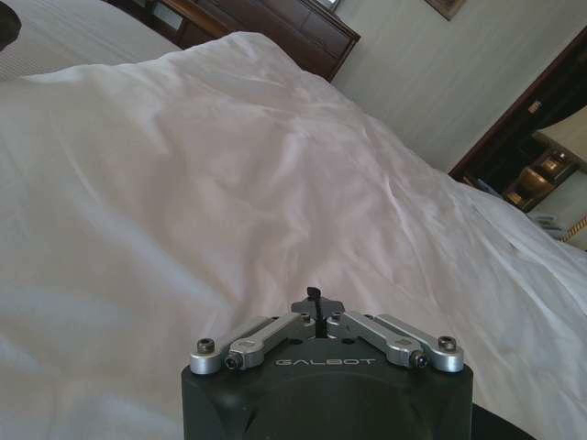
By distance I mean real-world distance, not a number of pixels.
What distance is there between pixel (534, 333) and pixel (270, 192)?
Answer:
0.479 m.
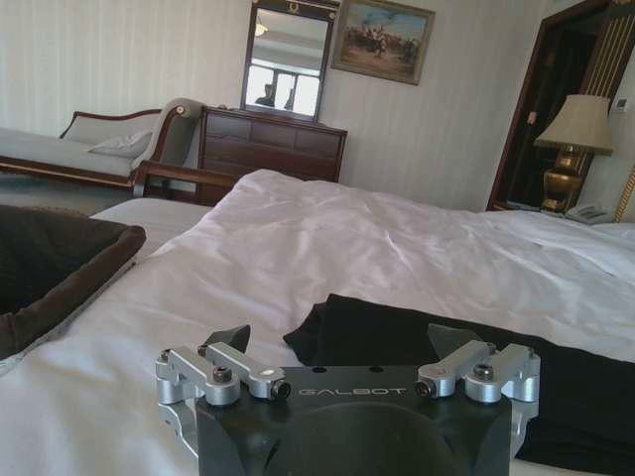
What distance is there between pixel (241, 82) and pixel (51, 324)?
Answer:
3.450 m.
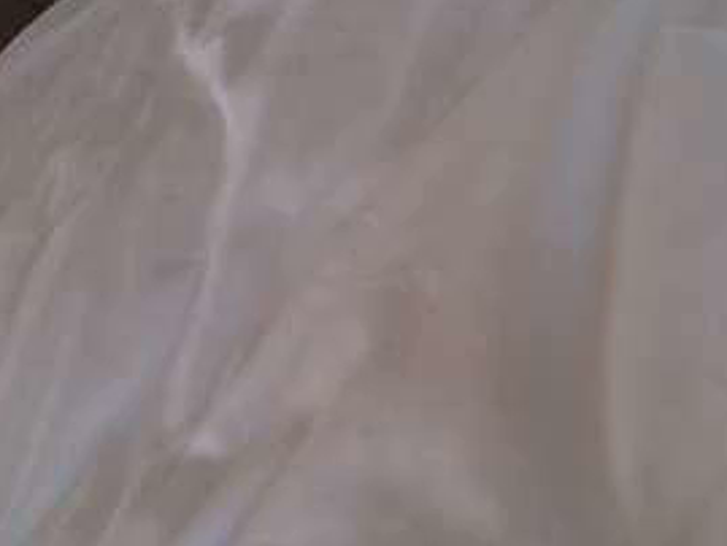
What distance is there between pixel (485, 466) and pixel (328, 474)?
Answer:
0.055 m.
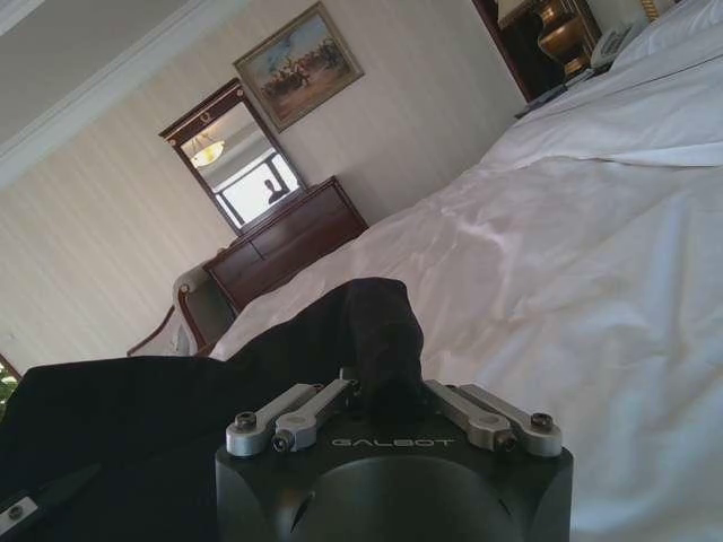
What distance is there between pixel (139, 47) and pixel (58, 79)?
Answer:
0.602 m.
